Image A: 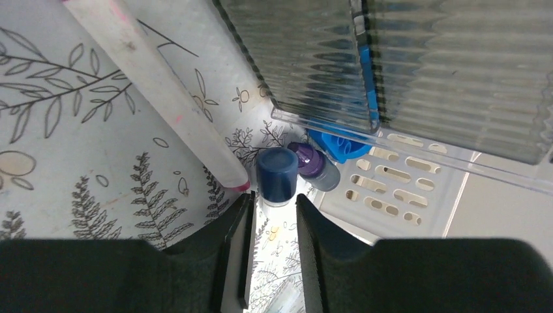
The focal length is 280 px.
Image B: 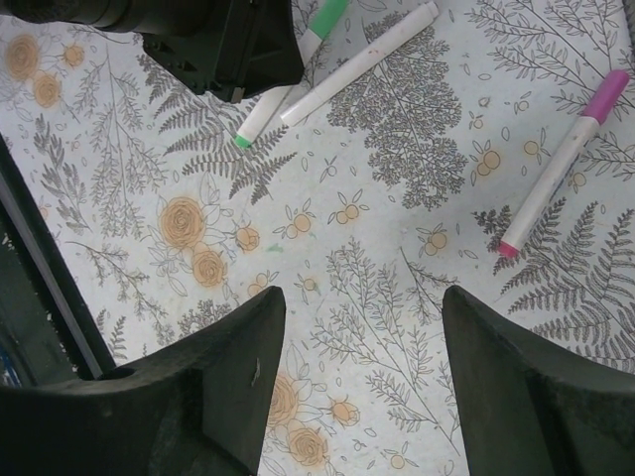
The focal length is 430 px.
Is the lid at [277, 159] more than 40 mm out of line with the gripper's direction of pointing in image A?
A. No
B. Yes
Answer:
A.
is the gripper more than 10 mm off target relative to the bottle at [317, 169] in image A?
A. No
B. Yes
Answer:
B.
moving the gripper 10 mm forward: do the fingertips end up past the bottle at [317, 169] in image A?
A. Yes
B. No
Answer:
B.
